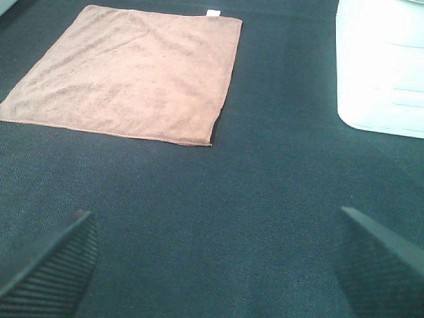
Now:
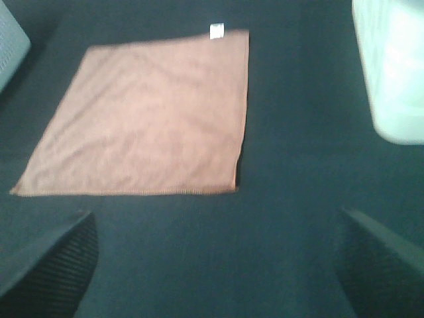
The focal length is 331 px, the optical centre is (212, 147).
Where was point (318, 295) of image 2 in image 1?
[268, 236]
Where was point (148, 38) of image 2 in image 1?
[147, 7]
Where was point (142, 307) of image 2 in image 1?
[106, 229]
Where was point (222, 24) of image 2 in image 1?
[218, 11]
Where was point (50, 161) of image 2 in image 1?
[33, 95]
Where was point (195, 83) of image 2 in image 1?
[186, 53]
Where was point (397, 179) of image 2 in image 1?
[349, 156]
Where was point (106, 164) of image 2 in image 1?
[89, 106]
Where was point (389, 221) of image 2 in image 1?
[337, 187]
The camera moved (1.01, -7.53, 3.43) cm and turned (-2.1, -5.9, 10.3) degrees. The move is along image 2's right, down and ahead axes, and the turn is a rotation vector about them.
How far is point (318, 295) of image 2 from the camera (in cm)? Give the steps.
Match in image 1: (268, 236)
Lens distortion: small
Corrected for the turn = (268, 236) rotated by (2.1, 5.9, -10.3) degrees = (317, 211)
Shift in y = 211 - 295 = -84 px
Pixels from centre = 211 - 147 = 64 px
Depth = (focal length · move down - pixels from centre · move ahead) / shift = (331 · (-7.53) - 64 · 3.43) / (-84) = (-2492.43 - 219.52) / (-84) = -2711.95 / (-84) = 32.3 cm
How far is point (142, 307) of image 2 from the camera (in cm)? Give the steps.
Match in image 1: (106, 229)
Lens distortion: small
Corrected for the turn = (106, 229) rotated by (2.1, 5.9, -10.3) degrees = (158, 228)
Shift in y = 228 - 307 = -79 px
Pixels from centre = 228 - 147 = 81 px
Depth = (focal length · move down - pixels from centre · move ahead) / shift = (331 · (-7.53) - 81 · 3.43) / (-79) = (-2492.43 - 277.83) / (-79) = -2770.26 / (-79) = 35.1 cm
